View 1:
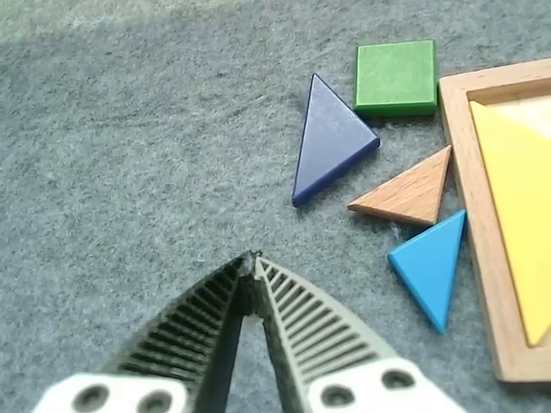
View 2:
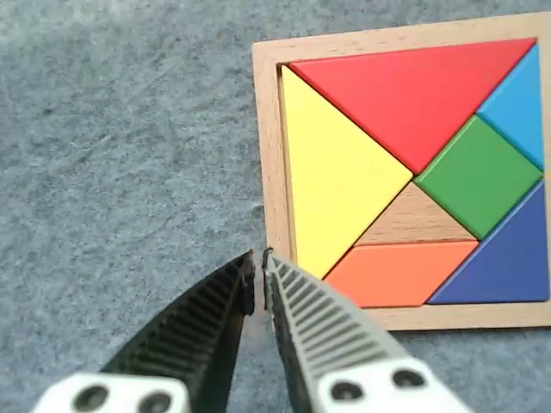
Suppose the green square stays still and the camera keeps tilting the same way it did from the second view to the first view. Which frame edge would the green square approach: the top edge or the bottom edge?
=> The top edge
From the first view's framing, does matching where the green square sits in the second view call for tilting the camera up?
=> Yes
